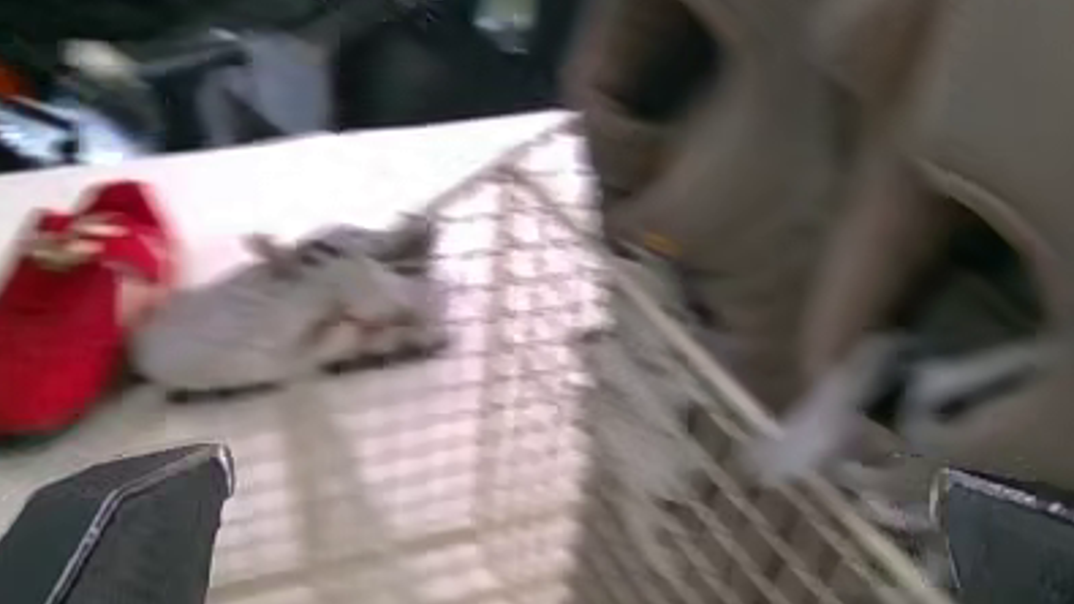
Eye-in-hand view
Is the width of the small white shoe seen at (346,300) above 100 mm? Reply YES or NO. NO
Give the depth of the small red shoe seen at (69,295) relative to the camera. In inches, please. I'd say 19.6 in.
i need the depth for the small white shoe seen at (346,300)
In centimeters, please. Maybe 50.7 cm.
